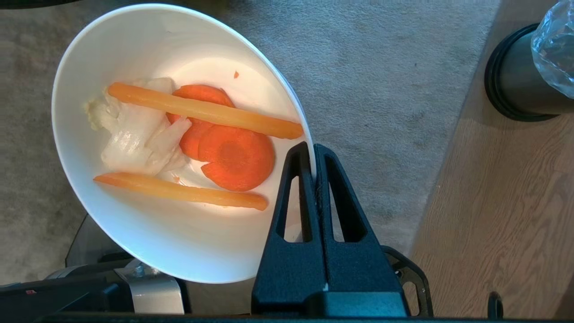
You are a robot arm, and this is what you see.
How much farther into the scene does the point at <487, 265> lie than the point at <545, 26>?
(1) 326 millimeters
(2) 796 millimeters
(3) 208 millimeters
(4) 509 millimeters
(1) 326 millimeters
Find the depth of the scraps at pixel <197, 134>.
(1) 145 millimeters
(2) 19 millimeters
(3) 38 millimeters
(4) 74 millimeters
(1) 145 millimeters
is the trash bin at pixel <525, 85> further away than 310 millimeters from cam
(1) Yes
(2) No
(1) Yes
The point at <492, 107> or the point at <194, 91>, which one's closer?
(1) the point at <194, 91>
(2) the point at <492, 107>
(1) the point at <194, 91>
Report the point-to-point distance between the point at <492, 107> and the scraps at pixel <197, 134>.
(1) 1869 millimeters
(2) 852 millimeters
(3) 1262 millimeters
(2) 852 millimeters
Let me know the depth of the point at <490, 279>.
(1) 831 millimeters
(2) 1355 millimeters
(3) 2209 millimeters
(1) 831 millimeters
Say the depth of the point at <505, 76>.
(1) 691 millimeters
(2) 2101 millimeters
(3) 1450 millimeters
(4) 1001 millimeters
(1) 691 millimeters
